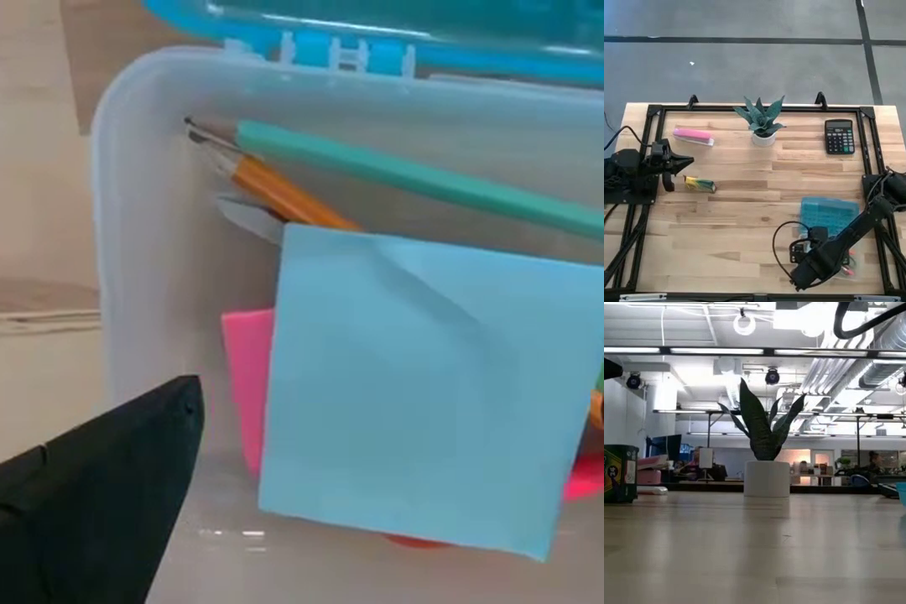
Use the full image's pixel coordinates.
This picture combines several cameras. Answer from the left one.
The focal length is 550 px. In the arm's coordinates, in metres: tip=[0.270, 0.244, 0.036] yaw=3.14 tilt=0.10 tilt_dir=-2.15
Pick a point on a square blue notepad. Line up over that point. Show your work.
Square blue notepad: at (433, 386)
Going straight down, the gripper lands at: (400, 363)
Gap right in the picture ≈ 0.008 m
Gap up in the picture ≈ -0.005 m
Picture right, in the arm's axes = (cos(yaw), sin(yaw)) = (cos(3.14), sin(3.14)) = (-1.000, 0.002)
Picture up, in the arm's axes = (-sin(yaw), cos(yaw)) = (-0.002, -1.000)
Move = gap right × picture right + gap up × picture up = 0.008 × (-1.000, 0.002) + (-0.005) × (-0.002, -1.000) = (-0.008, 0.005) m
New position = tip + move = (0.270, 0.244) + (-0.008, 0.005) = (0.262, 0.249) m
Length of the move = √((-0.008)² + 0.005²) = 0.009 m
Lined up already (within 0.02 m)? 0.009 < 0.02, so yes
